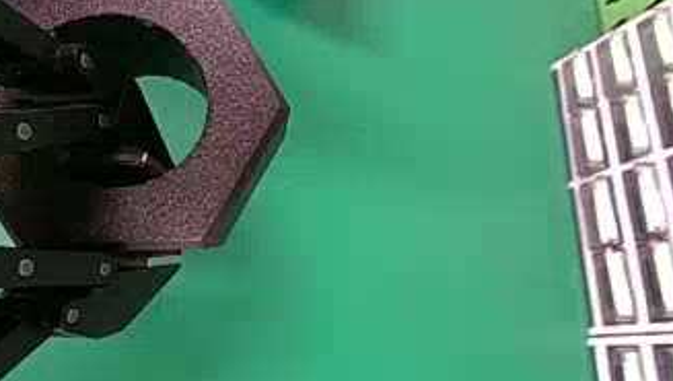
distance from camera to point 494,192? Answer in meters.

approximately 0.412 meters

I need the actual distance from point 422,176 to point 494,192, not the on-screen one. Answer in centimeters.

approximately 9.1 centimeters

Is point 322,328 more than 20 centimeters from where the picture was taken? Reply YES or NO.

YES

